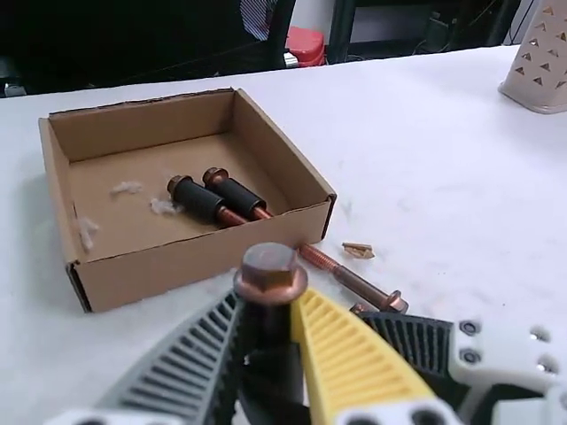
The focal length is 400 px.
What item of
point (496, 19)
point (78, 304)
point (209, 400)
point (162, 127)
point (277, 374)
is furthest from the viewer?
point (496, 19)

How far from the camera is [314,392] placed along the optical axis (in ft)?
0.287

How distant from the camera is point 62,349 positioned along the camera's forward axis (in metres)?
0.245

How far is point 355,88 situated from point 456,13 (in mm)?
1860

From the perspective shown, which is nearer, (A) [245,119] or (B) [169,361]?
(B) [169,361]

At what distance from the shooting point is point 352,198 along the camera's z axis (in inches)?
14.27

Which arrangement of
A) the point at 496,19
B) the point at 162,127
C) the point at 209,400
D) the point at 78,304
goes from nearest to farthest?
the point at 209,400
the point at 78,304
the point at 162,127
the point at 496,19

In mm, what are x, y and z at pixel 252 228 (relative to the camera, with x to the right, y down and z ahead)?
(-22, 10, 279)

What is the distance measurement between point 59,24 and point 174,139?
0.342 metres

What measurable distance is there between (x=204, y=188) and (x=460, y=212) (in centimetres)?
22.4

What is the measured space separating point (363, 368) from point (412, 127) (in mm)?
408

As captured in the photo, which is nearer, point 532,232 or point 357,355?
point 357,355

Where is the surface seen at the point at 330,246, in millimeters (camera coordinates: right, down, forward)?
(37, 26, 320)

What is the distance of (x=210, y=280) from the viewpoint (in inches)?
11.25

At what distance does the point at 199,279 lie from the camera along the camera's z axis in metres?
0.284

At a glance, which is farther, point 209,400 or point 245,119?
point 245,119

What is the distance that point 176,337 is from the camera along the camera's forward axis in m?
0.099

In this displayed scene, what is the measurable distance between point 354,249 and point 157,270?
14.8 cm

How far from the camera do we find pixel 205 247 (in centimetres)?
27.1

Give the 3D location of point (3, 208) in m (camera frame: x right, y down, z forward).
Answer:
(-0.226, -0.004, 0.323)

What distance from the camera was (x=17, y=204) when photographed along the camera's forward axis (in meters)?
0.328

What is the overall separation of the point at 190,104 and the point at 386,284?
0.251 metres

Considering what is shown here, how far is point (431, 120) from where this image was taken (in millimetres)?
465
